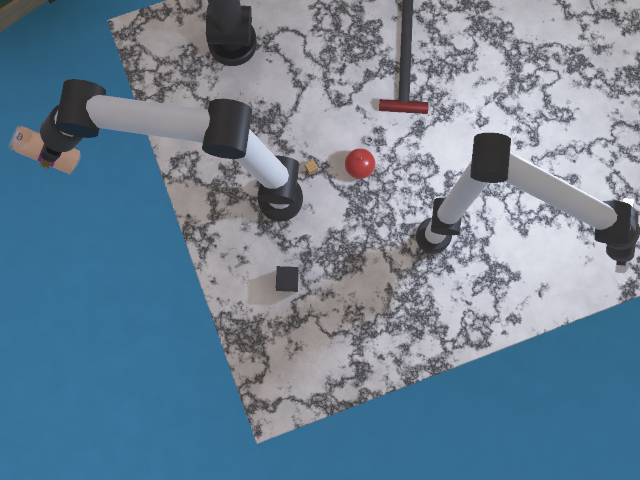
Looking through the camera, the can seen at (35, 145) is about 1.74 m away.
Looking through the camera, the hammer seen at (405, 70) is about 1.98 m away.
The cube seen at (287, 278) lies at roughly 1.85 m from the camera.
